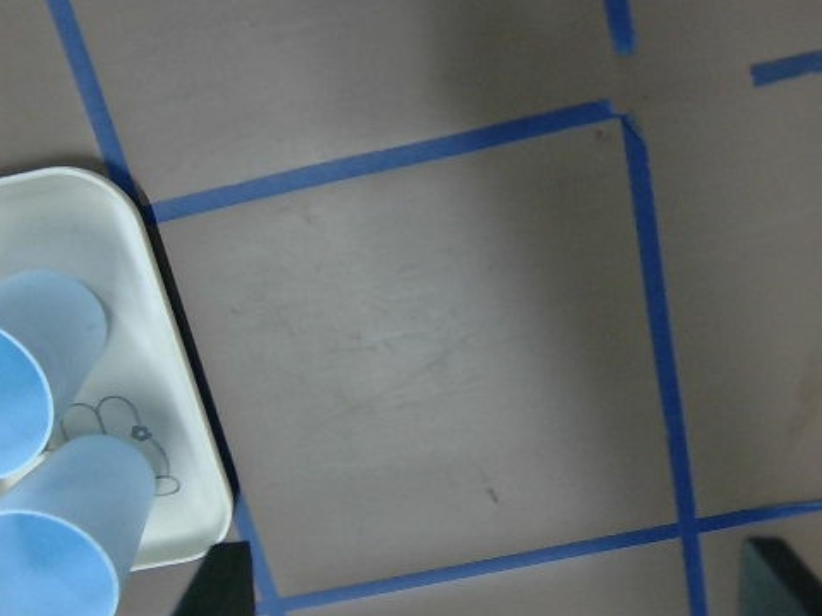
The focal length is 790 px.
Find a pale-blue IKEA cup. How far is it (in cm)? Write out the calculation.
Pixel: (40, 565)
Edges: (12, 488), (115, 609)
Size in pixels = √((115 − 12)² + (609 − 488)²) = 159 px
Physical size ≈ 7.2 cm
Depth = focal length × physical size / size in pixels = 790 × 7.2 / 159 = 35.8 cm
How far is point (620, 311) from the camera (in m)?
0.402
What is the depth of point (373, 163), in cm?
37.7
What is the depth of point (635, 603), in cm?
46.2
